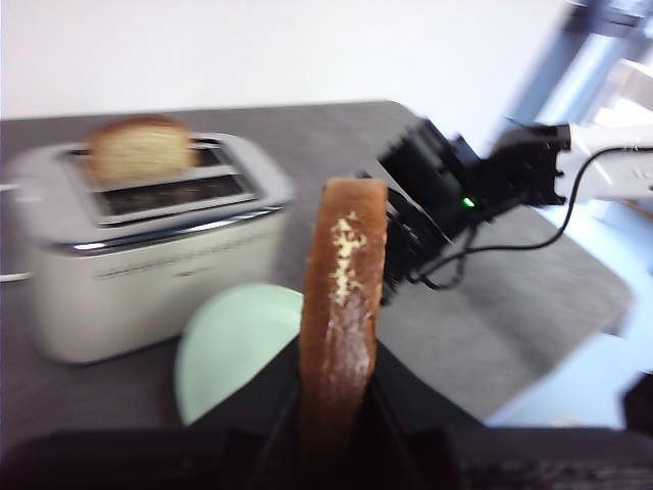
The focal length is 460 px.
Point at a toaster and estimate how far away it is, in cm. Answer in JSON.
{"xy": [134, 256], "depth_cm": 40.0}
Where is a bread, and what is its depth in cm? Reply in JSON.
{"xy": [342, 296], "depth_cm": 9.2}
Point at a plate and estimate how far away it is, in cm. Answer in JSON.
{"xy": [230, 348], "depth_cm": 48.6}
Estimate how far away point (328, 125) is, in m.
1.053
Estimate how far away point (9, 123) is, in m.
0.732
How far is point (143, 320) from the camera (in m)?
0.467
